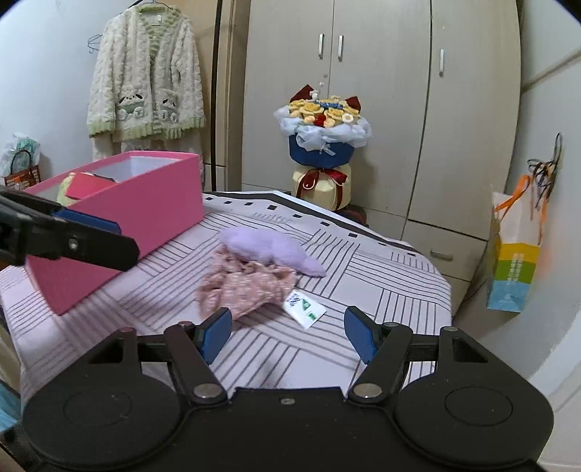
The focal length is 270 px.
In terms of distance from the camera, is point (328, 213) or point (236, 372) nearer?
point (236, 372)

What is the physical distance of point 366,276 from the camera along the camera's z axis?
33.9 centimetres

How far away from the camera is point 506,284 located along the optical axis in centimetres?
46.0

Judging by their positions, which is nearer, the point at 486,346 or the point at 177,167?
the point at 177,167

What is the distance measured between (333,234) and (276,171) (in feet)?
2.267

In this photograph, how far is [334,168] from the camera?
2.506 feet

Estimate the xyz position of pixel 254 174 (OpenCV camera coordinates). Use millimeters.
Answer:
(-138, -331, 1104)

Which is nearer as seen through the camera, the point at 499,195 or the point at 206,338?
the point at 206,338

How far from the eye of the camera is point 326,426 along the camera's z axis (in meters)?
0.046

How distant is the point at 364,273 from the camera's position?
34.3 centimetres

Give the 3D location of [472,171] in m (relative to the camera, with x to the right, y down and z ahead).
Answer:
(0.644, -0.281, 0.747)

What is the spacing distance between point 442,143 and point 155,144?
130.2 cm

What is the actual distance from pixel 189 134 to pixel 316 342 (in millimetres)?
1255

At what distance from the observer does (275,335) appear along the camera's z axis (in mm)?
247

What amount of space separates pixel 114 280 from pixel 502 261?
692mm

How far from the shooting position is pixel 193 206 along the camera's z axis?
0.400 meters

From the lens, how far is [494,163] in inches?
27.38
